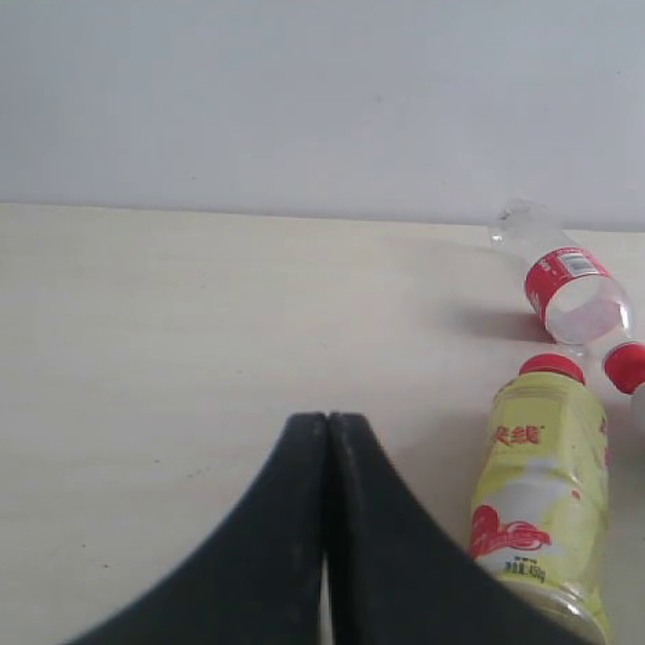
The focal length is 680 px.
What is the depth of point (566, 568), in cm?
27.7
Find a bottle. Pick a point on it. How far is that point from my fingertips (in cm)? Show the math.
Where the fingertips would meet: pixel (335, 464), depth ≈ 12.0 cm
Bottle: pixel (582, 305), depth ≈ 49.2 cm
Ahead = object depth - fingertip depth = 49.2 - 12.0 = 37.2 cm
Right of the fingertips ≈ 18.3 cm
Down from the fingertips ≈ -1.5 cm
Total distance = sqrt(ahead^2 + right^2 + down^2) = sqrt(37.2^2 + 18.3^2 + (-1.5)^2) = 41.5 cm
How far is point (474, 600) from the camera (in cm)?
6.6
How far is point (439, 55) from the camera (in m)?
0.633
